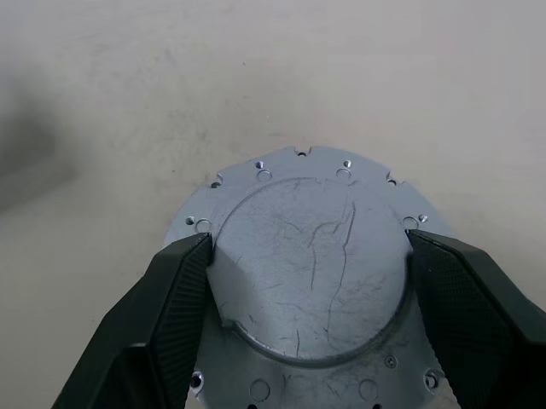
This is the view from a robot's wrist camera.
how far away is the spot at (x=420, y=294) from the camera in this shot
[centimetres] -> approximately 8.8 cm
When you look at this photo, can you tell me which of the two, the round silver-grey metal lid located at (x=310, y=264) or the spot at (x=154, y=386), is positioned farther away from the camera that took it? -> the round silver-grey metal lid located at (x=310, y=264)
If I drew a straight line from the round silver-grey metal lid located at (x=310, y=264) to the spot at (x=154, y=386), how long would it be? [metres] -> approximately 0.048 m
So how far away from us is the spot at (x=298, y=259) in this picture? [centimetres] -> approximately 9.3 cm
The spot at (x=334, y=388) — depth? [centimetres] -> approximately 7.8 cm
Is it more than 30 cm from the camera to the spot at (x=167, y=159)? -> no
